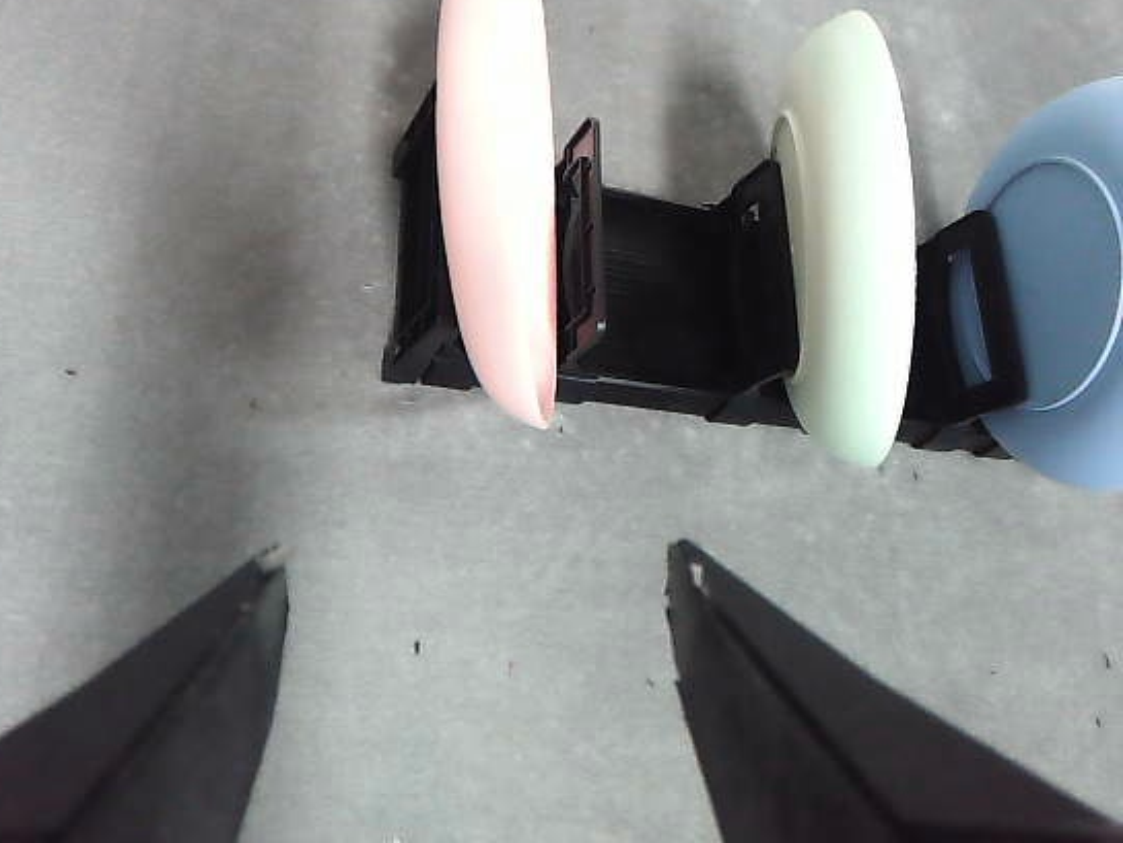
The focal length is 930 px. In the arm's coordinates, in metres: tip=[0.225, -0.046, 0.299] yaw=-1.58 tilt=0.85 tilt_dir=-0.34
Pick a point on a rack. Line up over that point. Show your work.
Rack: pixel (650, 295)
Spot straight below the gripper: (235, 714)
Gap right in the image ≈ 0.186 m
Gap up in the image ≈ 0.202 m
Image right, in the arm's axes = (cos(yaw), sin(yaw)) = (cos(-1.58), sin(-1.58)) = (-0.009, -1.000)
Image up, in the arm's axes = (-sin(yaw), cos(yaw)) = (1.000, -0.009)
Move = gap right × image right + gap up × image up = 0.186 × (-0.009, -1.000) + 0.202 × (1.000, -0.009) = (0.200, -0.188) m
Target = tip + move = (0.225, -0.046) + (0.200, -0.188) = (0.425, -0.234) m
Length of the move = √(0.200² + (-0.188)²) = 0.274 m
Lined up already (within 0.02 m)? 0.274 ≥ 0.02, so no
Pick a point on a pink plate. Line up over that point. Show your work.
Pink plate: pixel (499, 163)
Spot straight below the gripper: (235, 714)
Gap right in the image ≈ 0.044 m
Gap up in the image ≈ 0.144 m
Image right, in the arm's axes = (cos(yaw), sin(yaw)) = (cos(-1.58), sin(-1.58)) = (-0.009, -1.000)
Image up, in the arm's axes = (-sin(yaw), cos(yaw)) = (1.000, -0.009)
Move = gap right × image right + gap up × image up = 0.044 × (-0.009, -1.000) + 0.144 × (1.000, -0.009) = (0.144, -0.045) m
Target = tip + move = (0.225, -0.046) + (0.144, -0.045) = (0.369, -0.091) m
Length of the move = √(0.144² + (-0.045)²) = 0.151 m
Lined up already (within 0.02 m)? 0.151 ≥ 0.02, so no
